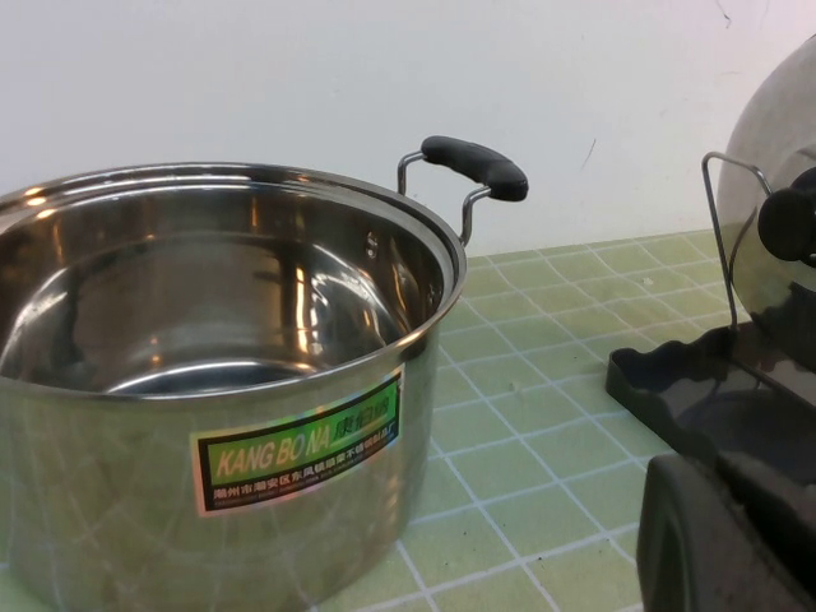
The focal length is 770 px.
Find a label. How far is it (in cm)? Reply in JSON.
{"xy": [270, 462], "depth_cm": 28.5}
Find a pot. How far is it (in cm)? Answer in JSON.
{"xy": [219, 328], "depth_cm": 48.2}
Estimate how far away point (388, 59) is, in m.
0.561
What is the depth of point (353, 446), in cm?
30.7
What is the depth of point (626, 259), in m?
0.695
